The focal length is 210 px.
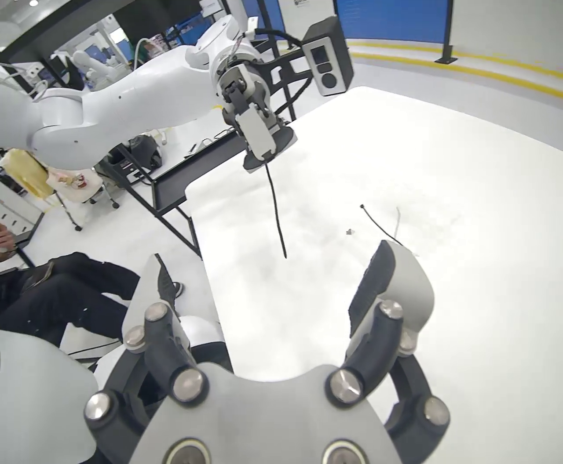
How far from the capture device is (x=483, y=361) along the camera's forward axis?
19.0 centimetres

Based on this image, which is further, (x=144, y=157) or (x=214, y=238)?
(x=144, y=157)

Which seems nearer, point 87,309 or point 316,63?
point 316,63

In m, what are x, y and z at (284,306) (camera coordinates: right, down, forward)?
(0.016, 0.100, 0.293)

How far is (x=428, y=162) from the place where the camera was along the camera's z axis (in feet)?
1.152

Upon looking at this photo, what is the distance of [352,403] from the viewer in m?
0.052

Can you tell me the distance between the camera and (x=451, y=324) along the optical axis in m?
0.218

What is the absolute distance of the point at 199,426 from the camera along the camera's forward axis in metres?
0.051

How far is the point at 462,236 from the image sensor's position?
0.265 m

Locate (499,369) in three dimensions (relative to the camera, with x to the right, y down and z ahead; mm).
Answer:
(216, 127, 182)

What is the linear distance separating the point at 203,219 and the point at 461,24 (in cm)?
219.5

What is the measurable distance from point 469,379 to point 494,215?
0.696 feet

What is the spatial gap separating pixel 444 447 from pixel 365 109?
23.95 inches

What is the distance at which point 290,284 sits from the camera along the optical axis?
31.0 centimetres

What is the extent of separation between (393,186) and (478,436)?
1.032 ft

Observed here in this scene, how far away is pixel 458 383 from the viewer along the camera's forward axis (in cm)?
18.9

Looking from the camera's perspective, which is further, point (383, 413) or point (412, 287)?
point (383, 413)

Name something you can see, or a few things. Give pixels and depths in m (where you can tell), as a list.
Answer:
- black side stand (175,176): 0.994 m
- held zip tie (276,206)
